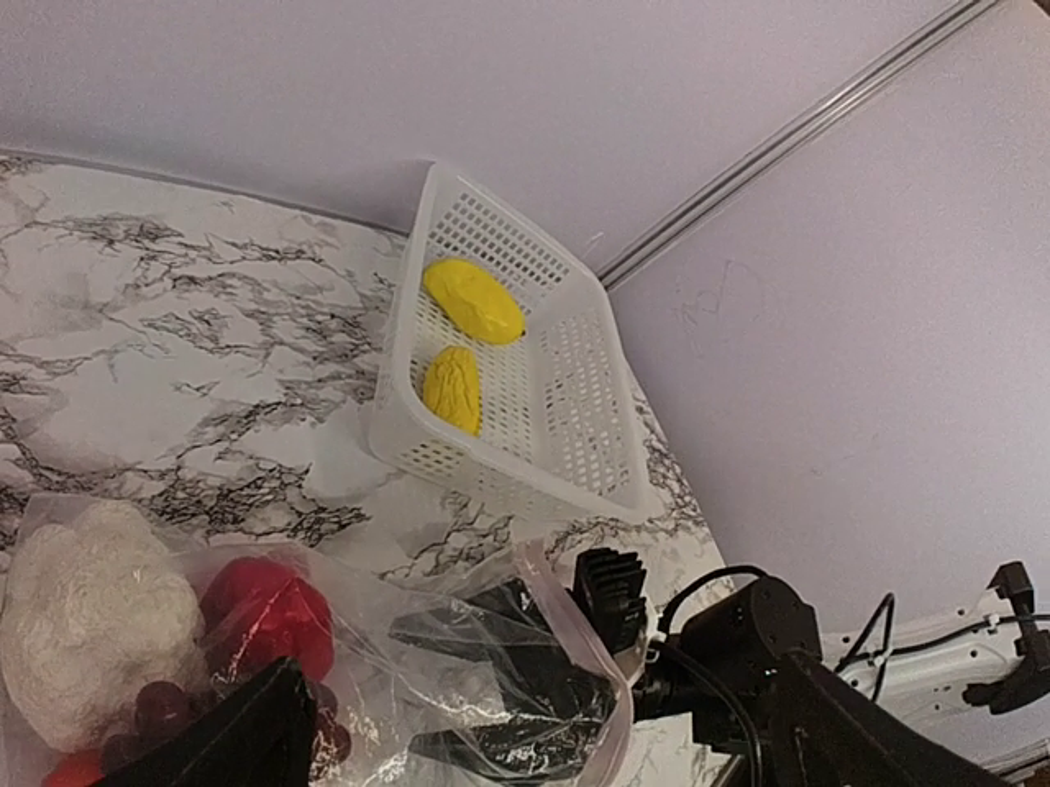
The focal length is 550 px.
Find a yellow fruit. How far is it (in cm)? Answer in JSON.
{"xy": [476, 302], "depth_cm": 55.4}
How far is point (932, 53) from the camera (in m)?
0.596
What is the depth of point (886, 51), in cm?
62.2
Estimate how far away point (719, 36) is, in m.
0.530
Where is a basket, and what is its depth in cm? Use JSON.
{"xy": [555, 454], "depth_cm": 56.8}
